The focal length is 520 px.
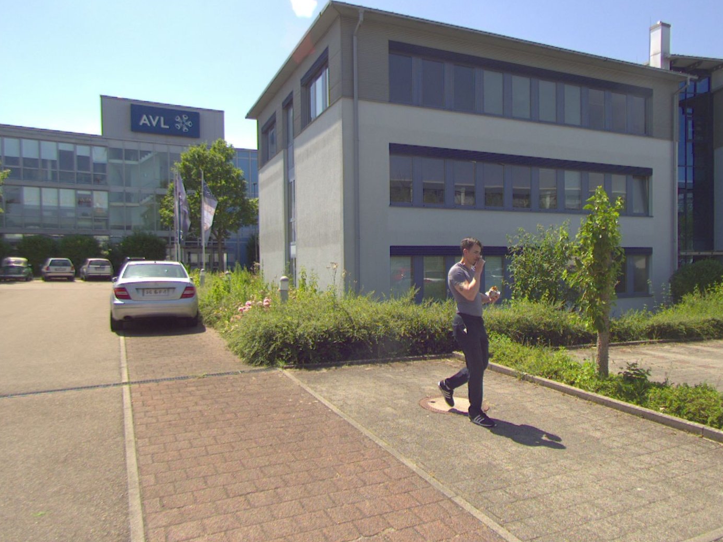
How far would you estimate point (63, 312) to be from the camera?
14.9m

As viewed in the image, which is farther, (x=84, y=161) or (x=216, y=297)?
(x=84, y=161)

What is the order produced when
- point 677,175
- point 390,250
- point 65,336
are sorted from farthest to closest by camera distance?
point 677,175 > point 390,250 > point 65,336

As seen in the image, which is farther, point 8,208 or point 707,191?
point 8,208

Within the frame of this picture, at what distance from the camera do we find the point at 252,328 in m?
7.75

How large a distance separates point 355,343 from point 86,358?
12.9 ft

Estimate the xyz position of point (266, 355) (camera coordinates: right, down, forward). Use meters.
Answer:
(-1.35, 1.15, 7.41)

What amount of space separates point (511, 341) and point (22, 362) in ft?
23.8

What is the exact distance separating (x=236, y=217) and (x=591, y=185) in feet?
84.6

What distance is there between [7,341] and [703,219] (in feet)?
88.1

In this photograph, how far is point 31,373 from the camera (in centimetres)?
680

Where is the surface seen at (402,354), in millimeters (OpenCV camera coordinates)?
(645, 1248, 8076)

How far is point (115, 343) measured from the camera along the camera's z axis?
931 centimetres

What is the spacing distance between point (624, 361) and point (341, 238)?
9.92m

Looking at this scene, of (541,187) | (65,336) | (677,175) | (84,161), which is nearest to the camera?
(65,336)

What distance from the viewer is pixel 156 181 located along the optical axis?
47.6 metres

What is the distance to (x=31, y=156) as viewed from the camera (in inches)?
1650

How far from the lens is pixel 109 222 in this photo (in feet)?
147

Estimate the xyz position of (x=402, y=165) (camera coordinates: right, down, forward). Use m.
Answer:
(1.39, -3.34, 17.16)

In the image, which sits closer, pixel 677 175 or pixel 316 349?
pixel 316 349

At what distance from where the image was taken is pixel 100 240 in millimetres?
44383

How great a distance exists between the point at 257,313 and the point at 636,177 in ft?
61.6

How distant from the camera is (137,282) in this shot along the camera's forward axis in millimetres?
10661
